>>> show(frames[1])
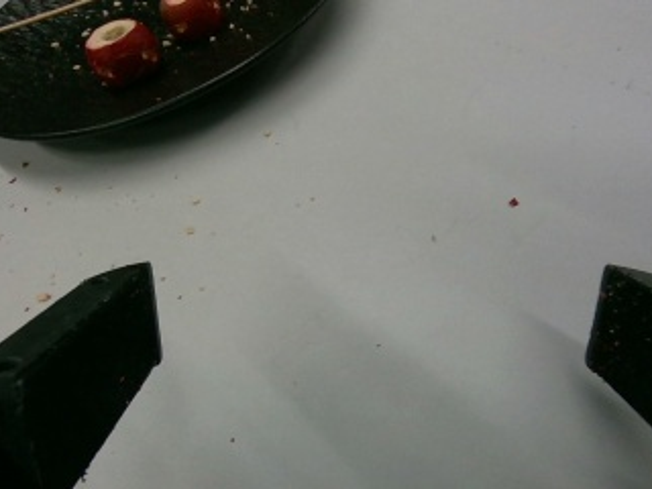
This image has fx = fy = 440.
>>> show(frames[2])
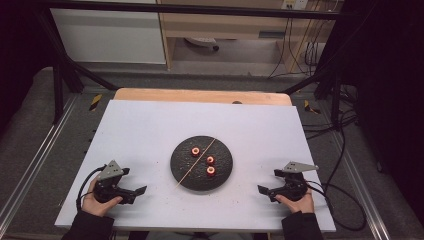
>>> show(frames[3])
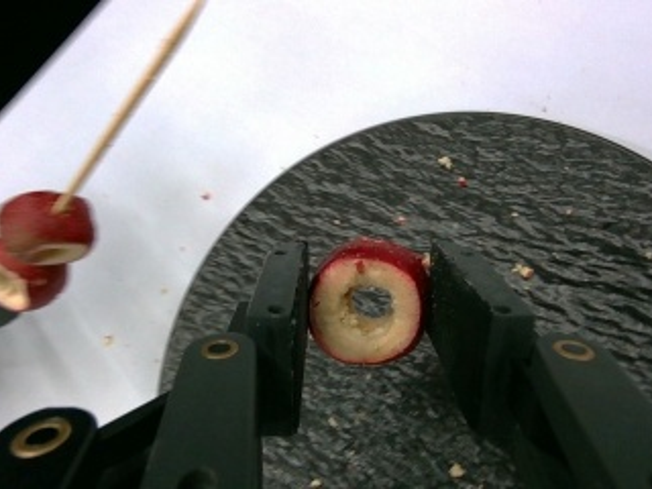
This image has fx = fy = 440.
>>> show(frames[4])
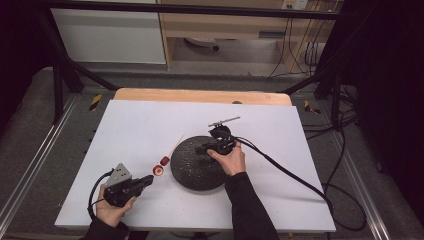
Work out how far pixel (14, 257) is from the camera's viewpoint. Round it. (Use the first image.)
7 in
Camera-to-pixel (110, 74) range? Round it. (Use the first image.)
8 in
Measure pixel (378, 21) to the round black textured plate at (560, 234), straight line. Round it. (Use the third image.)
6 in
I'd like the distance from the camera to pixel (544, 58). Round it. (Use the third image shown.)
8 in
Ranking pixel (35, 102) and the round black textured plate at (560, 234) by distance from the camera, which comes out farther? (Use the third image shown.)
pixel (35, 102)
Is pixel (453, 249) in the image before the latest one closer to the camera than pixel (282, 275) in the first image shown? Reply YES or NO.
YES
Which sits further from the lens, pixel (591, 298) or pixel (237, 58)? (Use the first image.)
pixel (237, 58)
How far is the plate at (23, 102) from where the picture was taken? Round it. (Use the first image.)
8 in
